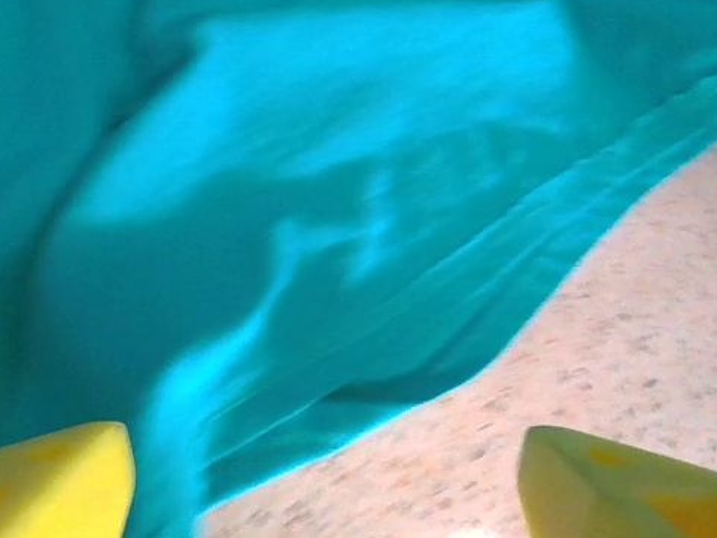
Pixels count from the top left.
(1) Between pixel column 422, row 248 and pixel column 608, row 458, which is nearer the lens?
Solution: Pixel column 608, row 458.
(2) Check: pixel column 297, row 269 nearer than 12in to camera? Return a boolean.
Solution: True
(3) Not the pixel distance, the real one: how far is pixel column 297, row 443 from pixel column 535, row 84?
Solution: 7.2in.
